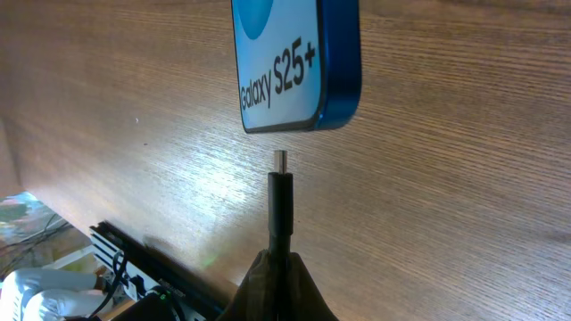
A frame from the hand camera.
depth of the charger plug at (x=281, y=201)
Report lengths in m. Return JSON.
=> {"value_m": 0.087}
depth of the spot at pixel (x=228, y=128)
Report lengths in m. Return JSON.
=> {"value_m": 0.271}
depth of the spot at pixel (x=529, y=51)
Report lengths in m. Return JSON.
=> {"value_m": 0.147}
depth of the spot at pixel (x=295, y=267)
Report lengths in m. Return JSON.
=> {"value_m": 0.079}
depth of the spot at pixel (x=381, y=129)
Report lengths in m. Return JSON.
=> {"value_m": 0.197}
